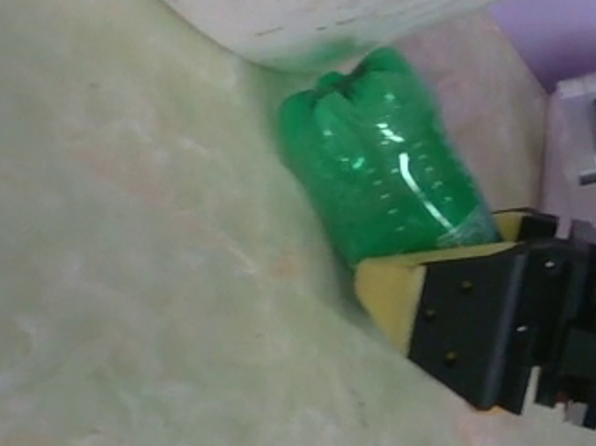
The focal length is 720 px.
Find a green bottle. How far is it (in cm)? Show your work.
Position in the image: (388, 183)
Endpoints: (315, 204), (447, 139)
Size in pixels = √((447 - 315)² + (204 - 139)²) = 147 px
Real size ≈ 5.9 cm
Depth = focal length · real size / size in pixels = 720 · 5.9 / 147 = 28.9 cm
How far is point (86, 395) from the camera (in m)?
0.20
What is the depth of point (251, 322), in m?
0.26
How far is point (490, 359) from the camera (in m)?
0.25
